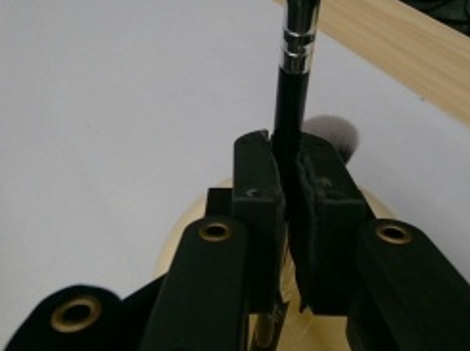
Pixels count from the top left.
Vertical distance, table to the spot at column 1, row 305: 0 inches.
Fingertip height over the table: 6 inches.
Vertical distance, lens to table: 10 inches.
